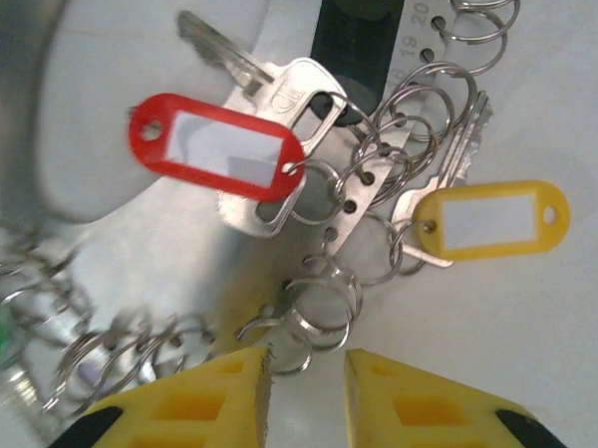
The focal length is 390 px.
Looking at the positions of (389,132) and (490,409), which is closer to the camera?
(490,409)

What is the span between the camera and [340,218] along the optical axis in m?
0.116

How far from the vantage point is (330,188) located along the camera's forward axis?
0.374ft

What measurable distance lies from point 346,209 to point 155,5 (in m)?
0.080

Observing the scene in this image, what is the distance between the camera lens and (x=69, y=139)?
4.45 inches

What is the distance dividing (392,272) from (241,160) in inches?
2.23

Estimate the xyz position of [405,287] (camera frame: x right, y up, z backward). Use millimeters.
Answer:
(33, -20, -122)

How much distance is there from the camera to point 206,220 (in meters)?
0.116

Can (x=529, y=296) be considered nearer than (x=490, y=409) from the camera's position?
No

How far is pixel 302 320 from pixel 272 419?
0.035 metres

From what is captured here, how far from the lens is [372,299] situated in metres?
0.122

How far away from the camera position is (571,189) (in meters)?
0.122

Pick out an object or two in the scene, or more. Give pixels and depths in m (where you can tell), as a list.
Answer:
- yellow tag [494,220]: 0.119 m
- small ring [315,330]
- red tag [216,144]: 0.108 m
- keys [274,99]: 0.110 m

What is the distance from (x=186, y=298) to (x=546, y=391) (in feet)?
0.397

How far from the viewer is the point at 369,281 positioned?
0.121 metres

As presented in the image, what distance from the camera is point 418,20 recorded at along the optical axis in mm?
114

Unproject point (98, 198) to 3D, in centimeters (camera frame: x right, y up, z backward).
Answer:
(-5.9, 0.7, -11.5)
